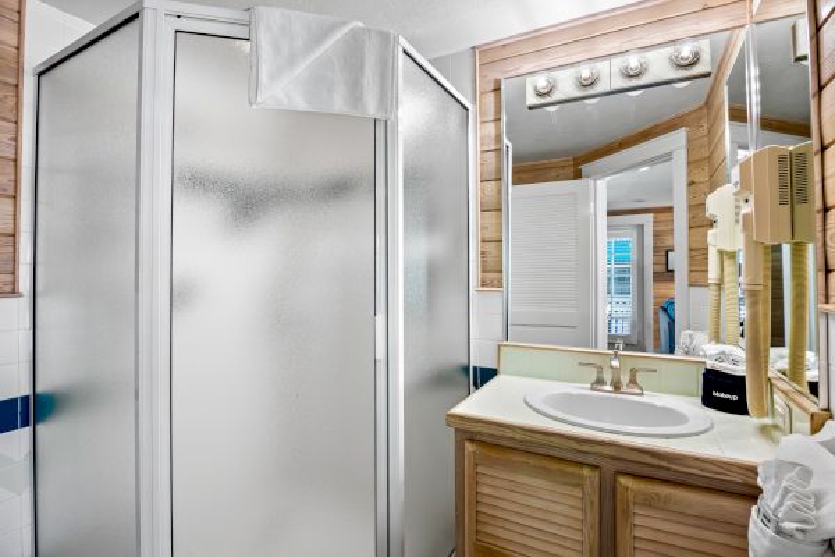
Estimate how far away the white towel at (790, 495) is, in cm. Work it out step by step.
Opposite edges: (786, 461), (786, 537)
Real size ≈ 12.6 cm
Size in pixels = 537 − 461 = 76 px
Focal length ≈ 420 px
Distance = focal length × real size ÷ size in pixels = 420 × 12.6 ÷ 76 = 69.6 cm
